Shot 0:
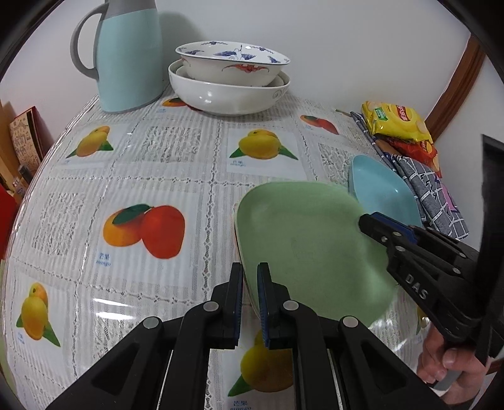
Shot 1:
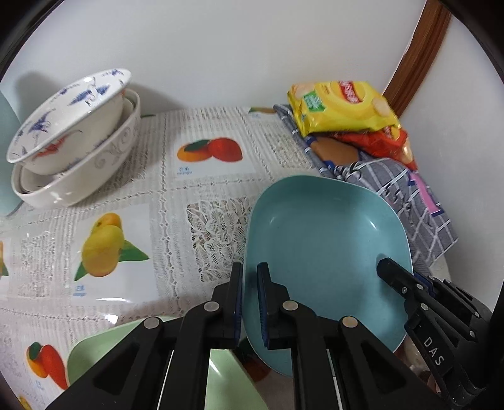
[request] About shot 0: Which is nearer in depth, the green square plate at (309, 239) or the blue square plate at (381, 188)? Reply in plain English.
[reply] The green square plate is in front.
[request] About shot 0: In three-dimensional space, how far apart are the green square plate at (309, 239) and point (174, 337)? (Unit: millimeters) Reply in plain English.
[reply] They're about 142 millimeters apart.
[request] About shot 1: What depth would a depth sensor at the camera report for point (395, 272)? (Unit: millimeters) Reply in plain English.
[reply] I'd say 116 millimeters.
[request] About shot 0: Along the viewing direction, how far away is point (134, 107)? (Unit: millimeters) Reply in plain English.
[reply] 244 millimeters or so.
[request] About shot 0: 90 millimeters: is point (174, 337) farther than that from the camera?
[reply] no
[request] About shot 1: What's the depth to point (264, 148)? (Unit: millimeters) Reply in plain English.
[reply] Somewhere near 257 millimeters.
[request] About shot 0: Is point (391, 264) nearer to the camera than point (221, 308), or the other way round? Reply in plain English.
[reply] Point (221, 308) is the nearer one.
